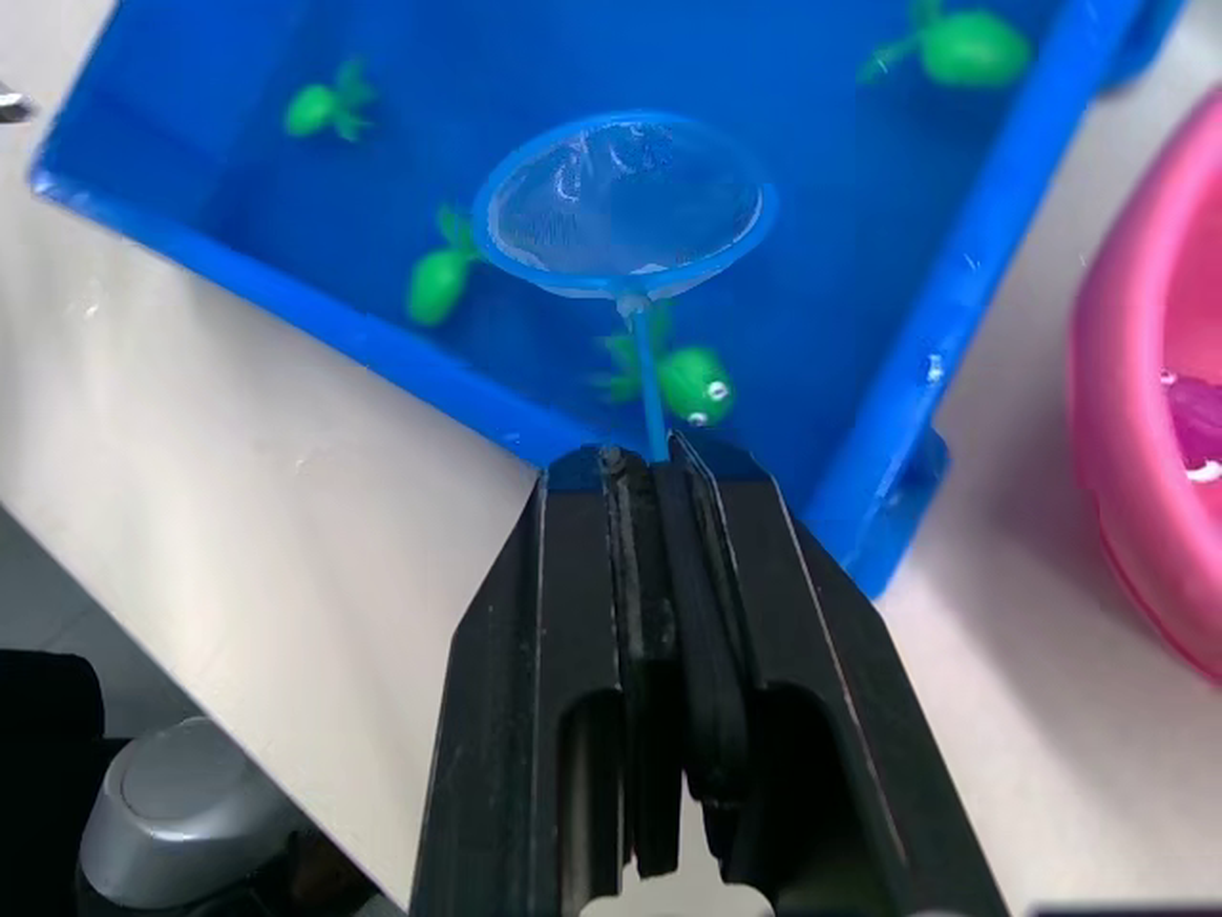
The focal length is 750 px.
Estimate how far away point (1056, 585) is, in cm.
17.7
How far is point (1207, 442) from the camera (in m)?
0.148
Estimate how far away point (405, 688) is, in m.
0.237
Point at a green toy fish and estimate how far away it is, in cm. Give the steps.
Location: (319, 106)
Edge pixels: (295, 135), (370, 89)
Apparent size = sqrt((370 - 295)**2 + (135 - 89)**2) = 88 px
Real size ~ 3.2 cm
Depth = focal length * real size / apparent size = 750 * 3.2 / 88 = 27.3 cm
